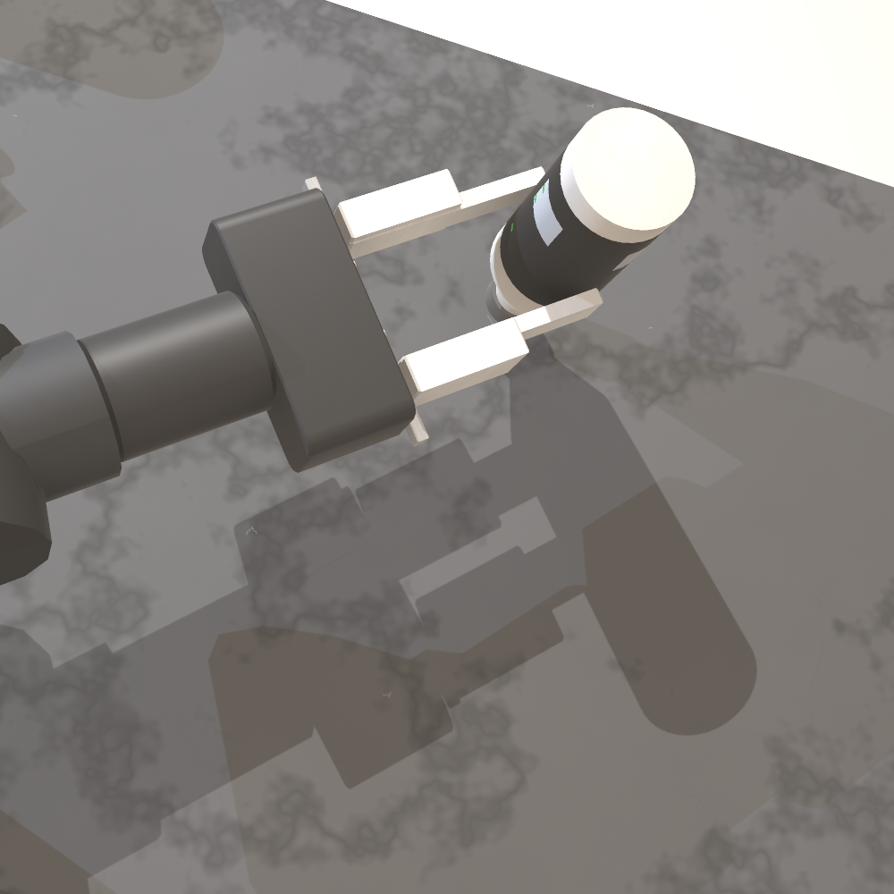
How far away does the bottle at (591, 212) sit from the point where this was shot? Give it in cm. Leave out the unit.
65.9
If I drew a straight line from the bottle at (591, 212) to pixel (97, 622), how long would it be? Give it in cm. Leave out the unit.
30.9
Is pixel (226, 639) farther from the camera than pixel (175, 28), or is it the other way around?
pixel (175, 28)
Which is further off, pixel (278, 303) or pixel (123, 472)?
pixel (123, 472)
